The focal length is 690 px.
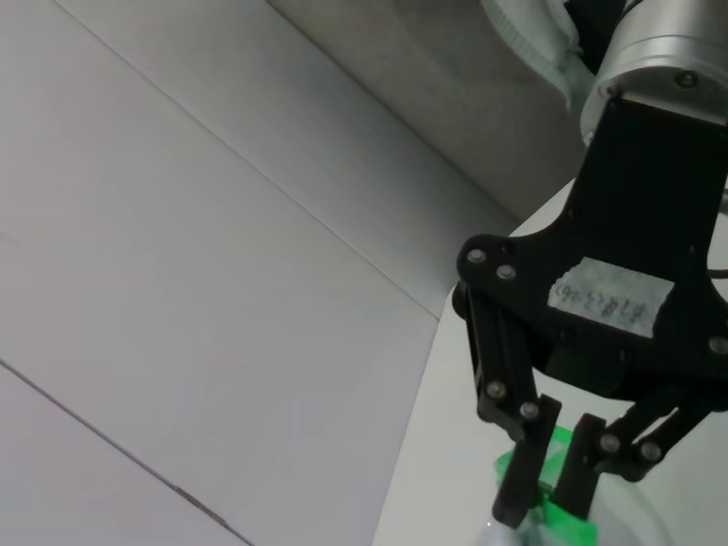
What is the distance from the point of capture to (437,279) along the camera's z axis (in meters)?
0.878

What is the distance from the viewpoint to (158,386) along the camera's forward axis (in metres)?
0.550

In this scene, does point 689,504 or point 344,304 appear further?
point 344,304

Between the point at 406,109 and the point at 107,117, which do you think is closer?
the point at 107,117

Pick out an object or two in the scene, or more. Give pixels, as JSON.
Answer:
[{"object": "green zipper", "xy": [560, 522]}]

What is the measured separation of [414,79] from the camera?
1005 mm

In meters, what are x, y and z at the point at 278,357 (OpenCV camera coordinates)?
(-0.072, 0.076, 0.640)

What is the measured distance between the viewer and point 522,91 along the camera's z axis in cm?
99.3

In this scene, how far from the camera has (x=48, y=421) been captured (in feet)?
1.590

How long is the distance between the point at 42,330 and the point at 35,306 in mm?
21

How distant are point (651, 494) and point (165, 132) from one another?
56.6cm

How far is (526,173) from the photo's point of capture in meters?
1.074

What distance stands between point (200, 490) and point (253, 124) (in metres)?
0.444

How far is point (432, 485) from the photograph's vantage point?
1.801 ft

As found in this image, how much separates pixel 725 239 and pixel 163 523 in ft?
1.374

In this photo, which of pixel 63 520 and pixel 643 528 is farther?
pixel 63 520

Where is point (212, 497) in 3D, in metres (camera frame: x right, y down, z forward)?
(-0.108, 0.167, 0.525)

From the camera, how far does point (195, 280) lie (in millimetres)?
632
